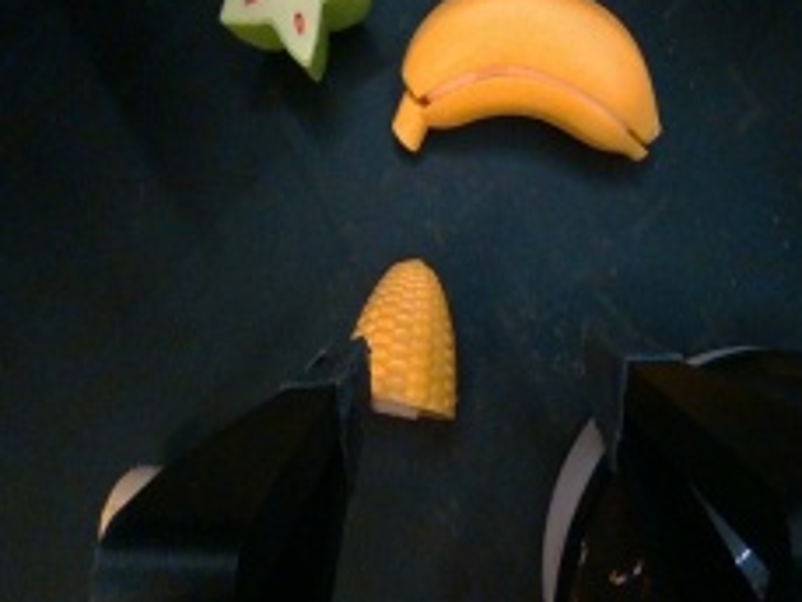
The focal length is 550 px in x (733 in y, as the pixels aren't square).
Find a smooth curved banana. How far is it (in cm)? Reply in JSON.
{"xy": [537, 50], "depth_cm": 18.0}
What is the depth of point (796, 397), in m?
0.142
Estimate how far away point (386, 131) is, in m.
0.208
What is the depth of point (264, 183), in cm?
20.8
